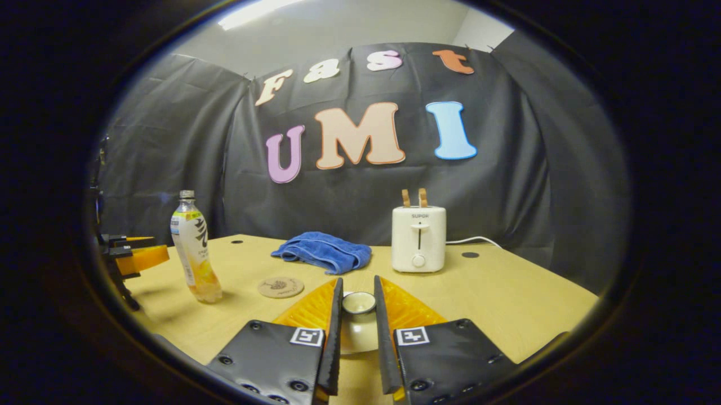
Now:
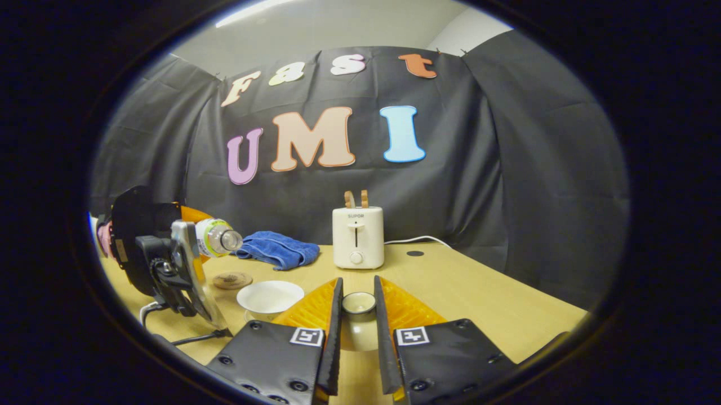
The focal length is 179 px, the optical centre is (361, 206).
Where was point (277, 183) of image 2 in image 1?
[323, 182]
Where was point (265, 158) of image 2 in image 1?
[308, 156]
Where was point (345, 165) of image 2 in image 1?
[394, 162]
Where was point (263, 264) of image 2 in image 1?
[312, 267]
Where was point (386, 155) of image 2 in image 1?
[437, 152]
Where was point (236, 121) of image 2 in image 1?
[274, 119]
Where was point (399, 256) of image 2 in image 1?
[454, 258]
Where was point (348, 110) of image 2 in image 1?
[393, 106]
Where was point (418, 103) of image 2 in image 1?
[463, 99]
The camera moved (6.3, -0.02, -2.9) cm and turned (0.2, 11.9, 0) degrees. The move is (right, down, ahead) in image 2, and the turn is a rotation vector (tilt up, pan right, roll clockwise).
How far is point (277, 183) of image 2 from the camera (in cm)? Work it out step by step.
Same point in image 1: (323, 182)
Lens distortion: small
Corrected for the turn = (323, 182) rotated by (-0.2, -11.9, 0) degrees = (282, 181)
Parallax in x = 282 − 277 = 5 px, too small to triangulate
Depth by eye ≈ 78.6 cm
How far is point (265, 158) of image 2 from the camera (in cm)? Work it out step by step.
Same point in image 1: (308, 156)
Lens distortion: too large to triangulate
Depth by eye ≈ 77.7 cm
